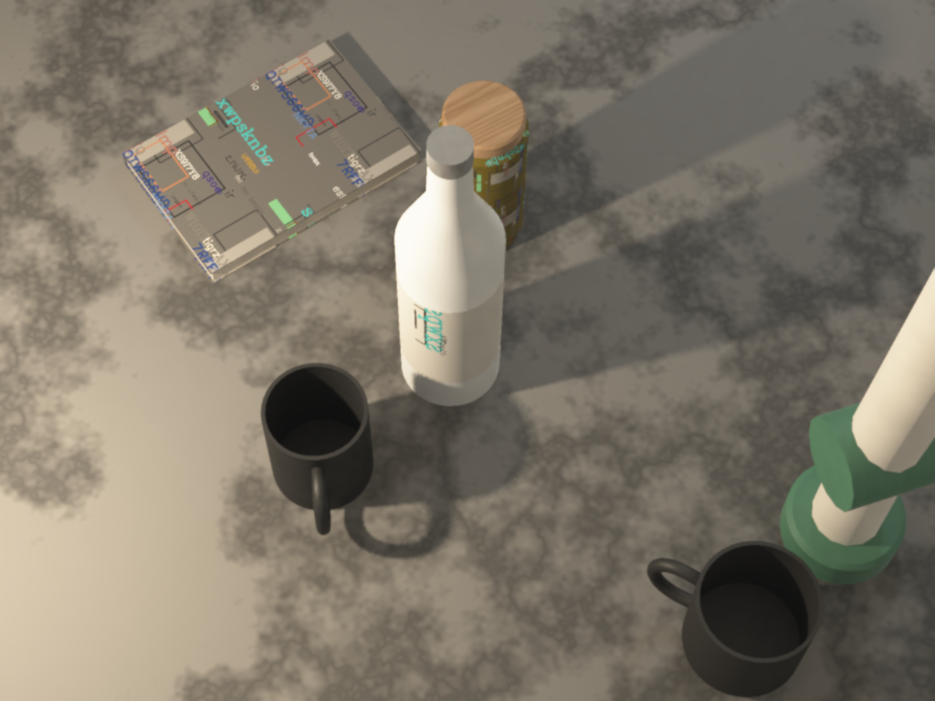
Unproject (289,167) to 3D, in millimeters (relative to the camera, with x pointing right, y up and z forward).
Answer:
(-144, 148, 1460)

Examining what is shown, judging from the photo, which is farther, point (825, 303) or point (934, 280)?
point (825, 303)

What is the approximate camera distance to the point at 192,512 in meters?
1.339

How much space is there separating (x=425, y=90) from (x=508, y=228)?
172mm

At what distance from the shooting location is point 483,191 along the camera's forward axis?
1.352m

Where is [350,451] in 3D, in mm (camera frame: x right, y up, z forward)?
(-83, -71, 1268)

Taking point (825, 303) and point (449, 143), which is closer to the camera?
point (449, 143)

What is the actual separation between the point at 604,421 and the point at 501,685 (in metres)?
0.223

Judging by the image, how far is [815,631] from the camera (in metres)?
1.216

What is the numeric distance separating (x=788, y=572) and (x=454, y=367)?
28.1cm

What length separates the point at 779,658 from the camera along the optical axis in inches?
47.52

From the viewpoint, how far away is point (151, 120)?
4.919 feet

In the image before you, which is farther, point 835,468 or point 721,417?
point 721,417

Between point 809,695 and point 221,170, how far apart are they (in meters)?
0.617

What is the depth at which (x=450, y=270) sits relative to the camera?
47.49 inches

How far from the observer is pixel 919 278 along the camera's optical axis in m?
1.435

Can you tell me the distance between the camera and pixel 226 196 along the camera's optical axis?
4.745ft

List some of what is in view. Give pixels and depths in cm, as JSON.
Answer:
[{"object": "bottle", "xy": [450, 278], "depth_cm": 121.1}]
